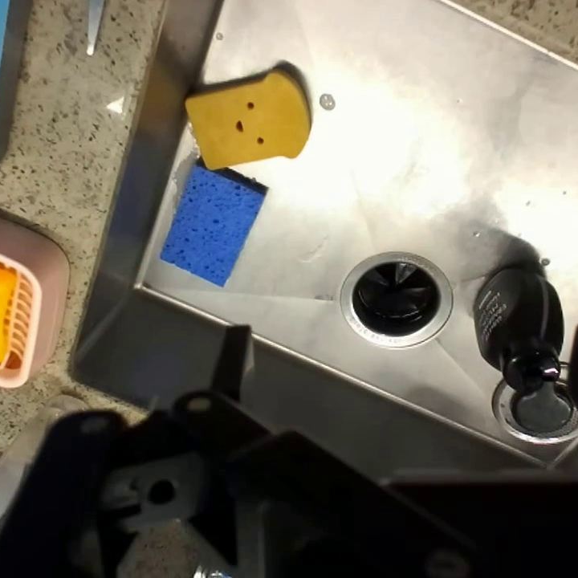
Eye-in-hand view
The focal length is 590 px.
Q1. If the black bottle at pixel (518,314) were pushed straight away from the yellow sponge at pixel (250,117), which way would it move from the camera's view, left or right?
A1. Right

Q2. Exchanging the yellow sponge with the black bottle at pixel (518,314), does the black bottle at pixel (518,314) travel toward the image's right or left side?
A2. Left

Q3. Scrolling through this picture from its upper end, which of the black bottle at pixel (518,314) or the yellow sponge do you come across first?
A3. The yellow sponge

